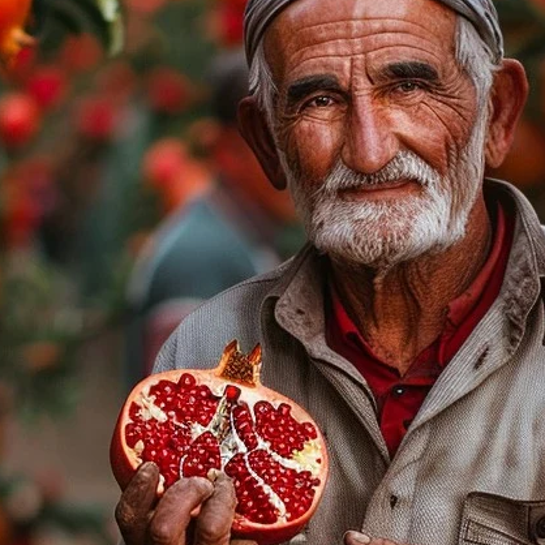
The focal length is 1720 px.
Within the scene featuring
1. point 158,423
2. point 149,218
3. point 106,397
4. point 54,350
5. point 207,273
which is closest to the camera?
point 158,423

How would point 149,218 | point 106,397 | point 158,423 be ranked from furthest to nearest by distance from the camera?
point 106,397, point 149,218, point 158,423

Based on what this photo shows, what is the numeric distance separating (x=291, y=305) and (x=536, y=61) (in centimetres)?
246

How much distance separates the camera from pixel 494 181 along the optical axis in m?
2.28

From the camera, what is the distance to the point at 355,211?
81.3 inches

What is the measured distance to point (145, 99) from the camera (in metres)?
8.17

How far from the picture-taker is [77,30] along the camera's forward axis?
302 cm

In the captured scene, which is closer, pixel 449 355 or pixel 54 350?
pixel 449 355

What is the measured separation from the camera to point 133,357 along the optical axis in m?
4.32

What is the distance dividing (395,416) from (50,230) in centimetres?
814

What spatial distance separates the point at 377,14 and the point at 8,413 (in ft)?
13.8

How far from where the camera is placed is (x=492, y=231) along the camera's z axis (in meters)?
2.24

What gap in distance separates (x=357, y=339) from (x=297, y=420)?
0.61ft

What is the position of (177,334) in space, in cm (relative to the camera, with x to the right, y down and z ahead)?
(-13, 8, 230)

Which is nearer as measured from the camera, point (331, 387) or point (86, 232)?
point (331, 387)

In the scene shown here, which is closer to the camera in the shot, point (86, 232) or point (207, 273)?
point (207, 273)

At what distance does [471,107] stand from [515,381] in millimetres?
354

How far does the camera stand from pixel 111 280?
7.05 metres

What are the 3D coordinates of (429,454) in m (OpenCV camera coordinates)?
(0.18, 0.21, 2.00)

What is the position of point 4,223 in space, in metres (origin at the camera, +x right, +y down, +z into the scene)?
(-0.95, -0.17, 6.14)

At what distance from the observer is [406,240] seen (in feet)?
6.68

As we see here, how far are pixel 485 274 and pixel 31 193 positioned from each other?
22.3ft

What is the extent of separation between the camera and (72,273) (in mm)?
10457
